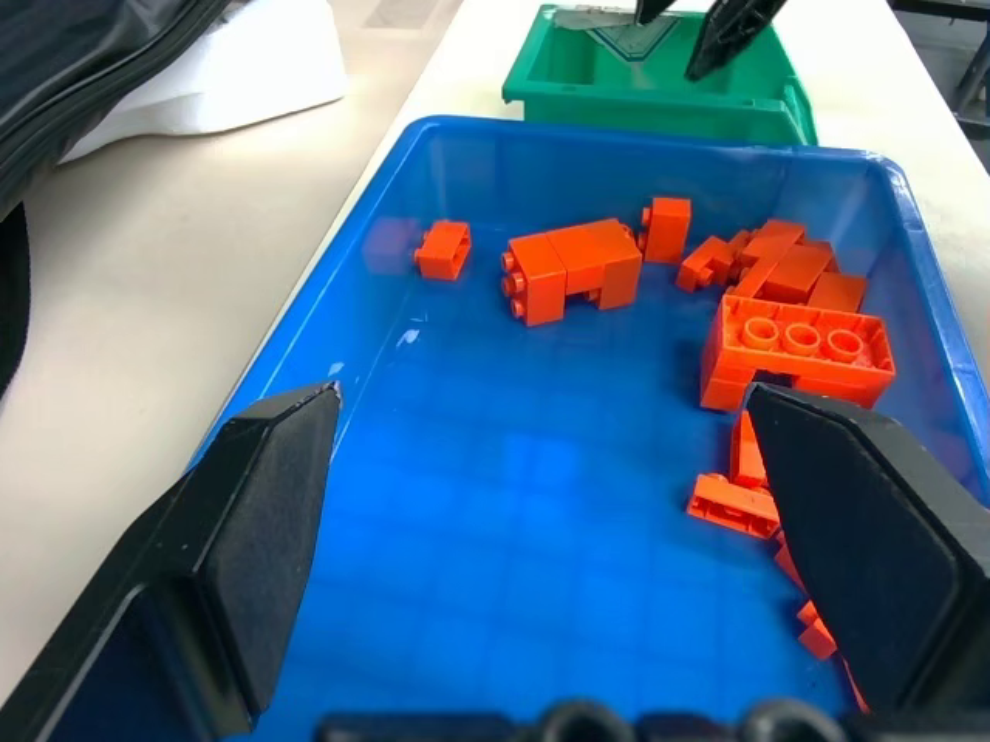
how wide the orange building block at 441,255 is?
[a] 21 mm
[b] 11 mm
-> [a] 21 mm
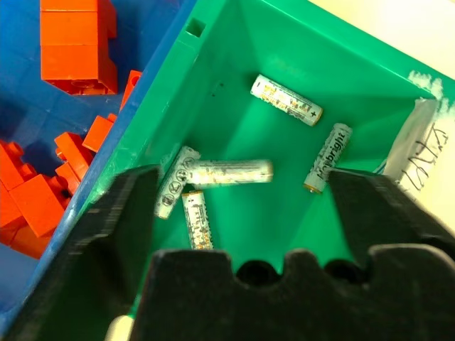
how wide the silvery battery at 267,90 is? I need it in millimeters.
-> 14 mm.
